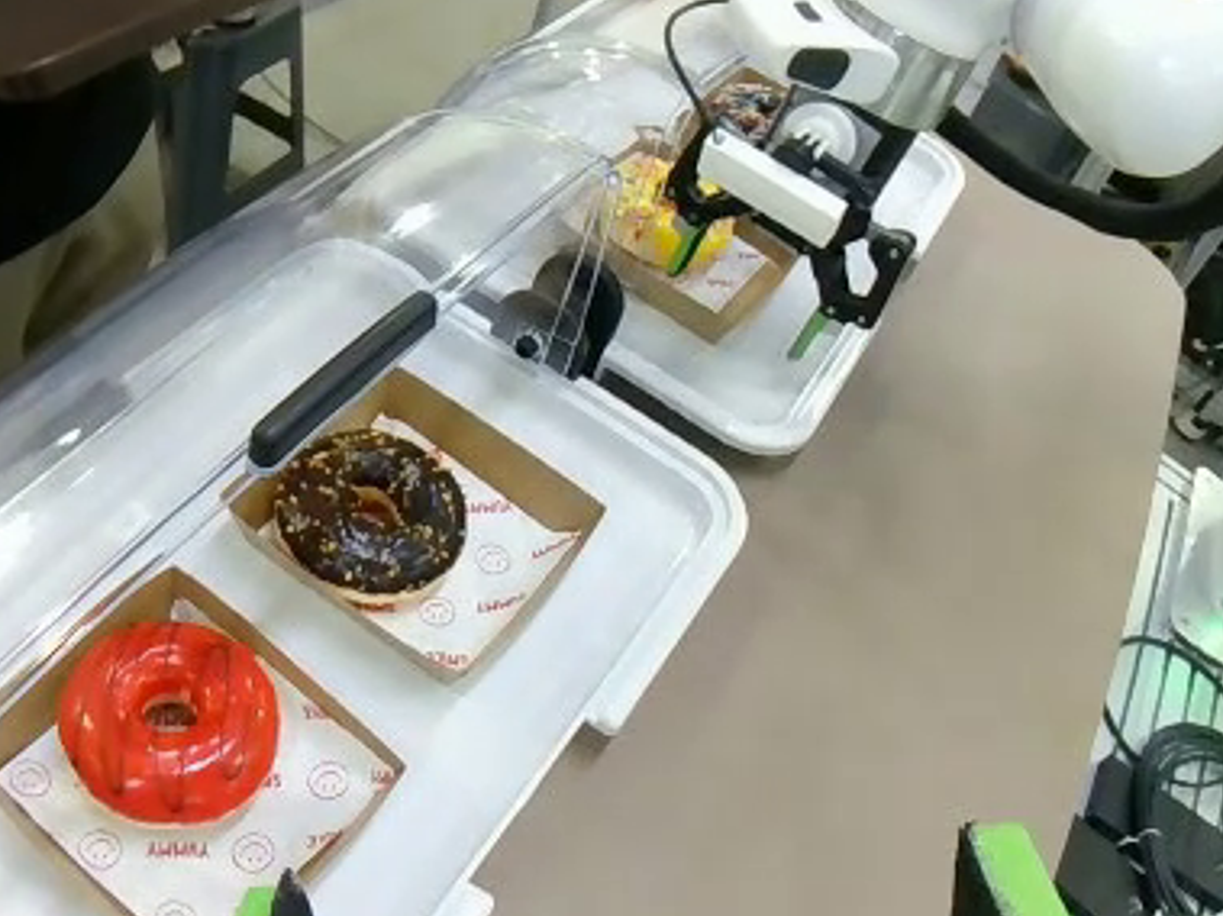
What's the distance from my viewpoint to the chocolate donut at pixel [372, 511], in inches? 23.3 in
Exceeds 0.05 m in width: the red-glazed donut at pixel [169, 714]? Yep
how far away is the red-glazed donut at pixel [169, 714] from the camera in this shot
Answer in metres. 0.499 m
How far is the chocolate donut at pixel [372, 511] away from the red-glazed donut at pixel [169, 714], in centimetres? 15.3 cm
